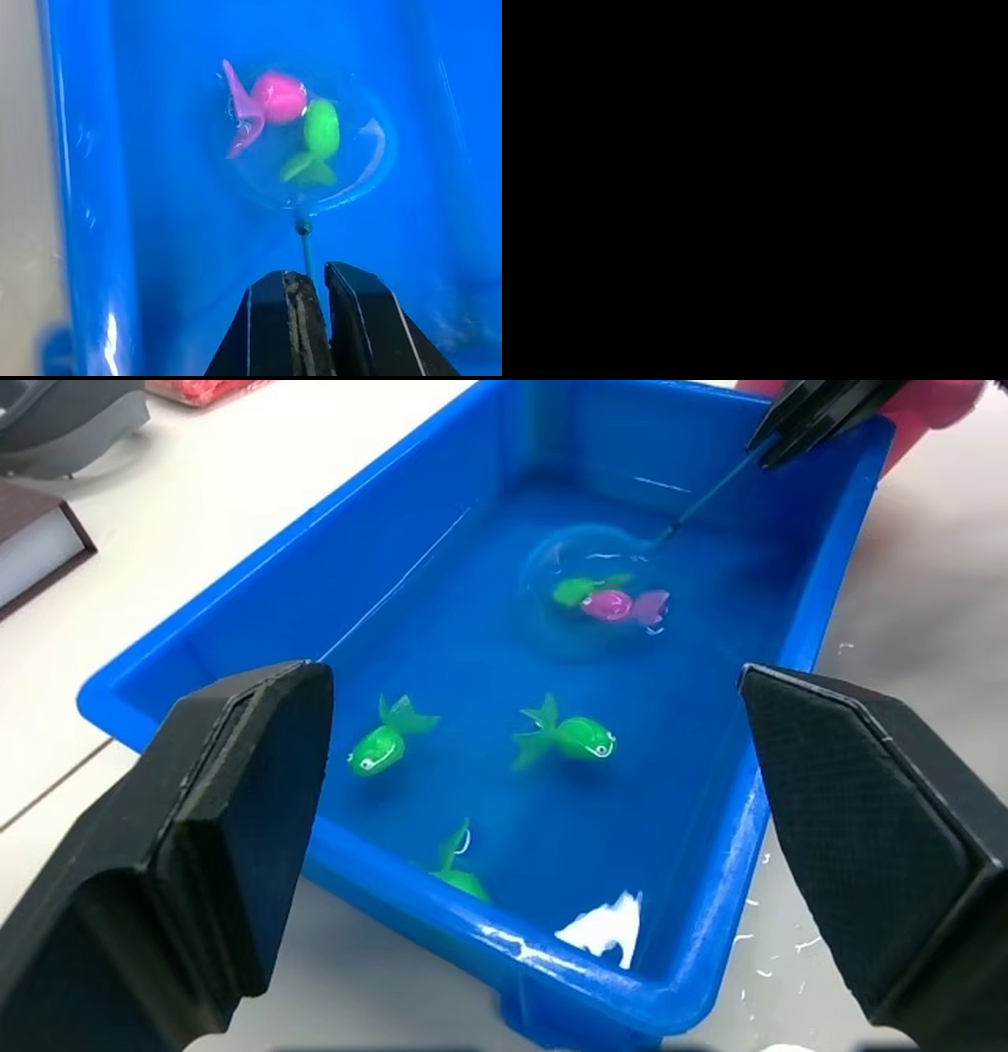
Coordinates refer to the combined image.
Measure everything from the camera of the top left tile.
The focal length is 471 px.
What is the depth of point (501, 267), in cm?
20.1
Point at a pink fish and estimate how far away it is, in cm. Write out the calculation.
Location: (274, 96)
Edge pixels: (234, 109), (306, 105)
Size in pixels = √((306 − 234)² + (109 − 105)²) = 72 px
Physical size ≈ 2.7 cm
Distance = focal length × physical size / size in pixels = 471 × 2.7 / 72 = 17.7 cm
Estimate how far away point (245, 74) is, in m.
0.174
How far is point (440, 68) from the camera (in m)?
0.210
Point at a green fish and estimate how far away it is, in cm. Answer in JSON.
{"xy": [317, 128], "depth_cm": 16.8}
